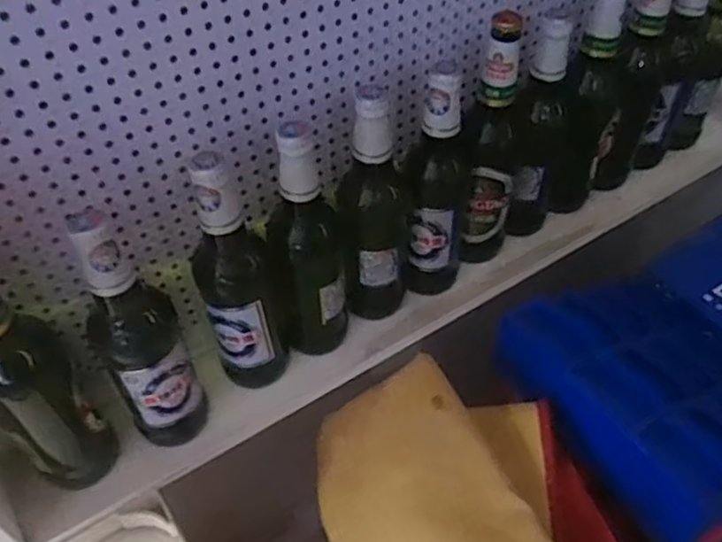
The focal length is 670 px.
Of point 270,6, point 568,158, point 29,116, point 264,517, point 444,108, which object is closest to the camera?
point 29,116

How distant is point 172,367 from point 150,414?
59 millimetres

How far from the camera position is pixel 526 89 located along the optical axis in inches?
27.25

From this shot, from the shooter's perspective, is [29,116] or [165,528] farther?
[165,528]

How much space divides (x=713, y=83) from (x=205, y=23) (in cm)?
68.9

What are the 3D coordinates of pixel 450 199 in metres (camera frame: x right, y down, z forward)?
(0.089, -0.071, 0.663)

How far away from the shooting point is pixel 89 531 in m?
0.599

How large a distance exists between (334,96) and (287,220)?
12.0cm

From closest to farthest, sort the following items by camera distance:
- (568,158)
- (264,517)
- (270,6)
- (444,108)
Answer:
1. (270,6)
2. (444,108)
3. (568,158)
4. (264,517)

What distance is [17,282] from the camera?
531mm

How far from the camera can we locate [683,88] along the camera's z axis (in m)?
0.832

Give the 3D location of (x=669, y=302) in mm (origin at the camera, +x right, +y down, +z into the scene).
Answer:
(379, 39, 818)

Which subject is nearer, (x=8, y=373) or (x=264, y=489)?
(x=8, y=373)

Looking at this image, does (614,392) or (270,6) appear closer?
(270,6)

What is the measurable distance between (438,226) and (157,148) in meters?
0.286

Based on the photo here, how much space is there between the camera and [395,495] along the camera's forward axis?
25.82 inches

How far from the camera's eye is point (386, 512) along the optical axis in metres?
0.650

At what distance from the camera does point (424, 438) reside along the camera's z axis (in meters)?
0.682

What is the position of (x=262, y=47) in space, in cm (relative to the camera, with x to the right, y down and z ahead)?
(-7.9, -17.8, 53.0)

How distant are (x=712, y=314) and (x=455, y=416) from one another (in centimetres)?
34.9

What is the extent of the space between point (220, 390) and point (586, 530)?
0.390 metres

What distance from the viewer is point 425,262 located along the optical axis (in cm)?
71.2

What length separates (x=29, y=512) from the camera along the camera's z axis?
0.597 metres
